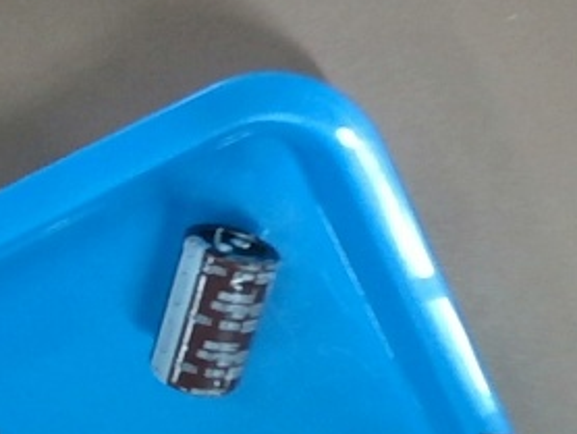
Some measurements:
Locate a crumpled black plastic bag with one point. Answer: This image doesn't seem to have a crumpled black plastic bag in it.
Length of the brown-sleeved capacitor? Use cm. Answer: The estimate for the length of the brown-sleeved capacitor is 5.1 cm.
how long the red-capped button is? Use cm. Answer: I can't tell, because I don't see any red-capped button.
